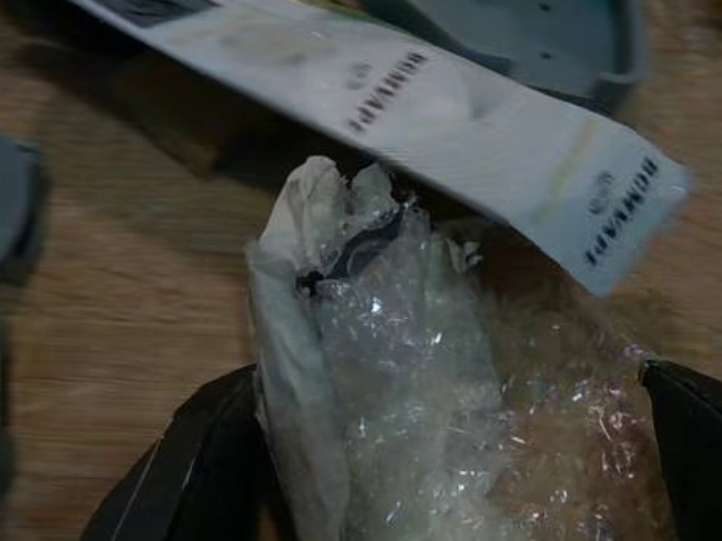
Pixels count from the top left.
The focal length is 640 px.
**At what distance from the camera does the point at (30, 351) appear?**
approx. 128 millimeters

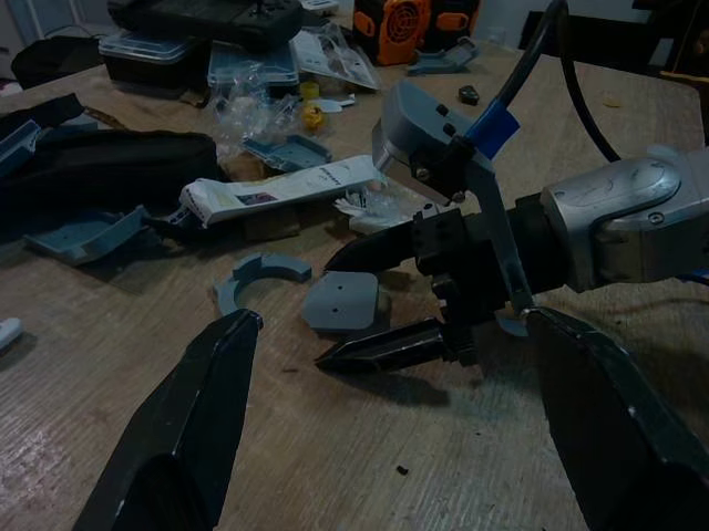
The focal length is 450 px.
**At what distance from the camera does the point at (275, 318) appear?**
approx. 281 millimeters

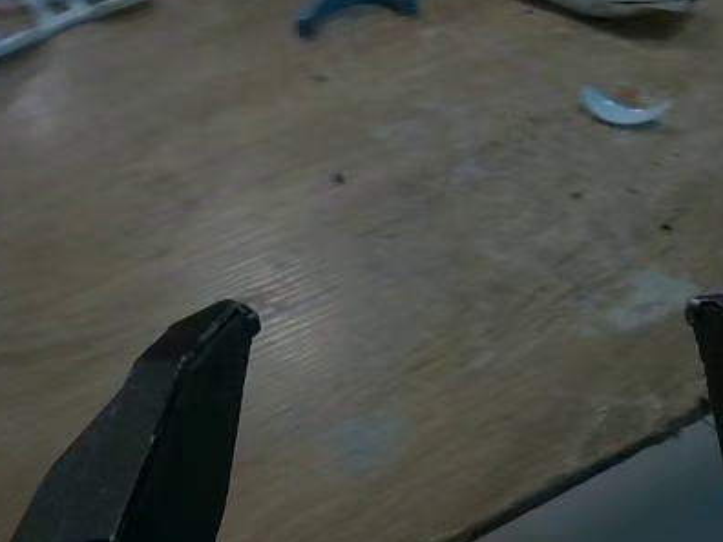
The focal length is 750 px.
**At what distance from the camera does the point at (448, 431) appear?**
approx. 220 millimeters

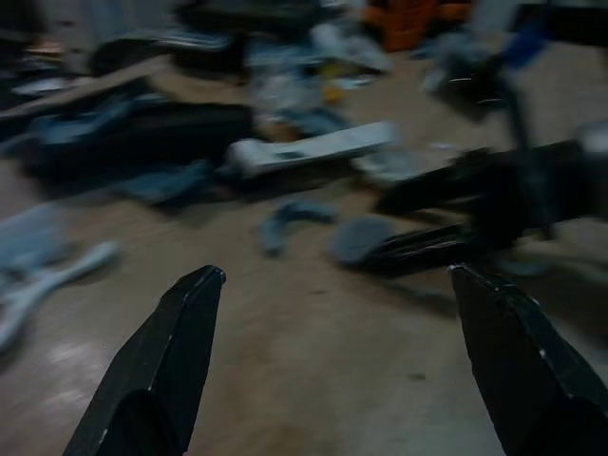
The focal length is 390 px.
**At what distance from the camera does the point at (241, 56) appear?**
approx. 519 millimeters

